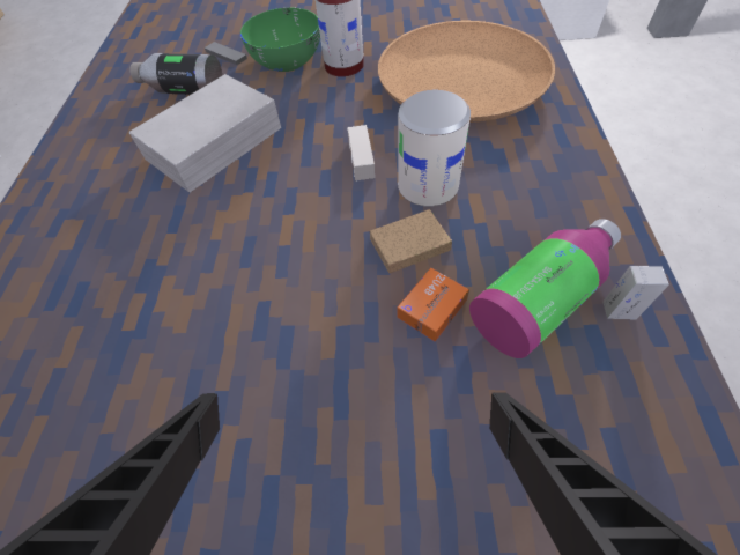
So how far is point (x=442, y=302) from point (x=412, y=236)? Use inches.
3.6
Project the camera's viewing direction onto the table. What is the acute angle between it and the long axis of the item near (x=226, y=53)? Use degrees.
49
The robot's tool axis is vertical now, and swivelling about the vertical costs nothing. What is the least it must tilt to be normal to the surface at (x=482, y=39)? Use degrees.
33
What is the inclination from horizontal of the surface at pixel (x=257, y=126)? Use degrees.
90
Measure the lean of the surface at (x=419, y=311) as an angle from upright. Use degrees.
89
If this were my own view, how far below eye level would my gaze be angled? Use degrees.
56
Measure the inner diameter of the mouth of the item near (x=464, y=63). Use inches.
9.5
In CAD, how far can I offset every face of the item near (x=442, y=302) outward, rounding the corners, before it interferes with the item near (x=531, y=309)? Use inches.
0.5
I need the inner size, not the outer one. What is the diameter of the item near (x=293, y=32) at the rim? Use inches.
4.8
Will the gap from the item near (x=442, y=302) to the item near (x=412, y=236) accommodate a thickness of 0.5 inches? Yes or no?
yes
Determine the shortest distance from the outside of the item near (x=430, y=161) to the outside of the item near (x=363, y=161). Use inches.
1.2
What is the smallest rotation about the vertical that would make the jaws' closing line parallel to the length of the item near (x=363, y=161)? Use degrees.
84
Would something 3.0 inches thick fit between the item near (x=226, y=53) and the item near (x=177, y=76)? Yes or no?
no
